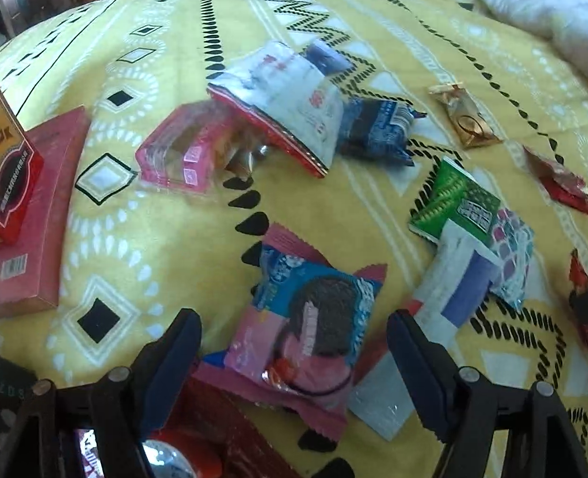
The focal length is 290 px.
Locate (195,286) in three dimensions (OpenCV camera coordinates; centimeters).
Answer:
(-4.7, 2.2, 13.3)

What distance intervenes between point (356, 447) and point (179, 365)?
0.081 m

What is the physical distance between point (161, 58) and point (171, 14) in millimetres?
186

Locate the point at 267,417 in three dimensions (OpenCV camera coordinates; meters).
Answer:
(-0.011, 0.073, 0.104)

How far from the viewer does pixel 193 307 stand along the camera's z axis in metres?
0.127

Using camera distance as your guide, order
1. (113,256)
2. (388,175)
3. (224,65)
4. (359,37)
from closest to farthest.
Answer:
(113,256), (388,175), (224,65), (359,37)

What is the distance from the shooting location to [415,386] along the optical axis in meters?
0.076

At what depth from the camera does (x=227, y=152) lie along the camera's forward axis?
16.3 centimetres

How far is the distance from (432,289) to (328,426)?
7.3cm

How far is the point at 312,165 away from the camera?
6.27 inches

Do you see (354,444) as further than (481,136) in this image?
No

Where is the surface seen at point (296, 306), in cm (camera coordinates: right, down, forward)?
(0.1, 2.6, 10.9)

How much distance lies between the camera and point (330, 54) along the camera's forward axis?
0.247 m

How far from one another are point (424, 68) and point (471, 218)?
0.215 m

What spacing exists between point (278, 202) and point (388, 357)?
98 mm

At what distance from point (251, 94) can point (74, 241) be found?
0.436 ft

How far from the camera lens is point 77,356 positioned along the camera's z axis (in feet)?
0.346

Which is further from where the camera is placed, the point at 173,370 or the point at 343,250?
the point at 343,250

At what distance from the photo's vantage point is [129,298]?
0.126m

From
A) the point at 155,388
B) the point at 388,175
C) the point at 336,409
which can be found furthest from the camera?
the point at 388,175

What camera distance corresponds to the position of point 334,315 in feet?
0.354

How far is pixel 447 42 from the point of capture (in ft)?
1.008

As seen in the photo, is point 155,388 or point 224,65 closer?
point 155,388
